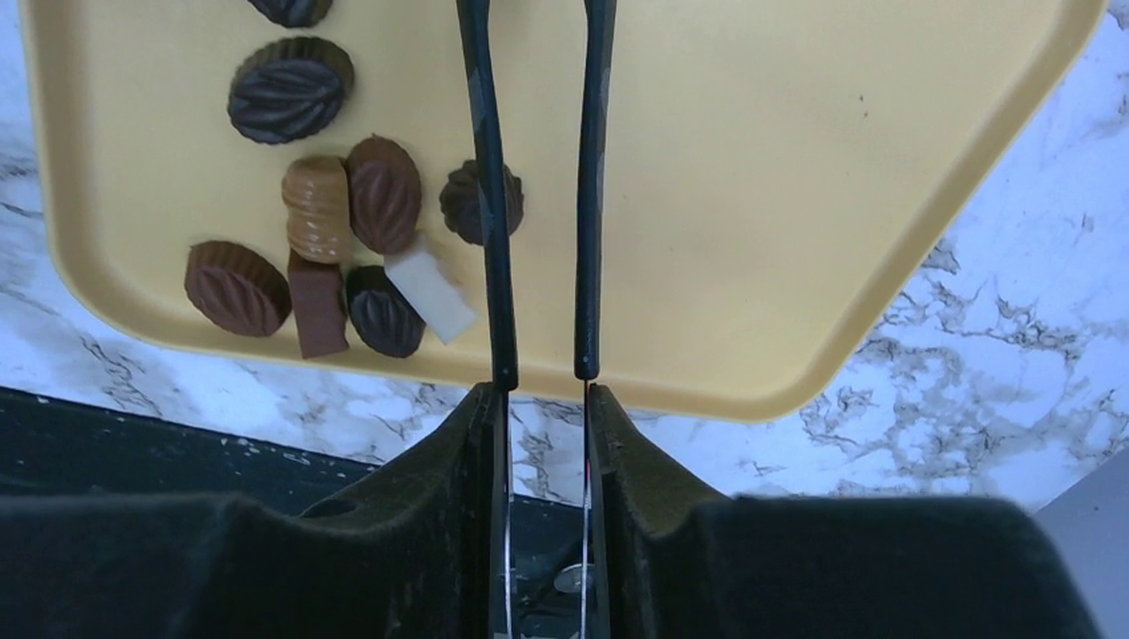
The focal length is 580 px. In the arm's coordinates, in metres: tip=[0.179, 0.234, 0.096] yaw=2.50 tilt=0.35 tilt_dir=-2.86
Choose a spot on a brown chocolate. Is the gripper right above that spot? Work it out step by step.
Brown chocolate: pixel (316, 278)
Going straight down, the gripper lands at: (507, 253)
Offset right in the image ≈ -0.063 m
Offset up in the image ≈ 0.009 m (measured in the arm's xy plane; from this camera angle, the point appears below the landing spot)
Image right, in the arm's axes = (cos(yaw), sin(yaw)) = (cos(2.50), sin(2.50)) = (-0.801, 0.598)
Image up, in the arm's axes = (-sin(yaw), cos(yaw)) = (-0.598, -0.801)
Move = offset right · image right + offset up · image up = -0.063 · (-0.801, 0.598) + 0.009 · (-0.598, -0.801) = (0.045, -0.045) m
Goal = tip + move = (0.179, 0.234) + (0.045, -0.045) = (0.224, 0.189) m
Distance to move = √(0.045² + (-0.045)²) = 0.064 m
Lined up (within 0.02 m)? 0.064 ≥ 0.02, so no
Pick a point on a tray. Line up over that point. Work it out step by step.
Tray: pixel (816, 120)
Going straight down, the gripper lands at: (507, 253)
Offset right in the image ≈ 0.116 m
Offset up in the image ≈ 0.040 m
Image right, in the arm's axes = (cos(yaw), sin(yaw)) = (cos(2.50), sin(2.50)) = (-0.801, 0.598)
Image up, in the arm's axes = (-sin(yaw), cos(yaw)) = (-0.598, -0.801)
Move = offset right · image right + offset up · image up = 0.116 · (-0.801, 0.598) + 0.040 · (-0.598, -0.801) = (-0.117, 0.037) m
Goal = tip + move = (0.179, 0.234) + (-0.117, 0.037) = (0.062, 0.271) m
Distance to move = √((-0.117)² + 0.037²) = 0.123 m
Lined up to begin with (within 0.02 m)? 0.123 ≥ 0.02, so no
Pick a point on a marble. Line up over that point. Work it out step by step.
Marble: pixel (973, 405)
Going straight down, the gripper lands at: (507, 253)
Offset right in the image ≈ 0.275 m
Offset up in the image ≈ -0.142 m
Image right, in the arm's axes = (cos(yaw), sin(yaw)) = (cos(2.50), sin(2.50)) = (-0.801, 0.598)
Image up, in the arm's axes = (-sin(yaw), cos(yaw)) = (-0.598, -0.801)
Move = offset right · image right + offset up · image up = 0.275 · (-0.801, 0.598) + (-0.142) · (-0.598, -0.801) = (-0.135, 0.278) m
Goal = tip + move = (0.179, 0.234) + (-0.135, 0.278) = (0.044, 0.512) m
Distance to move = √((-0.135)² + 0.278²) = 0.309 m
Lined up to begin with (within 0.02 m)? 0.309 ≥ 0.02, so no
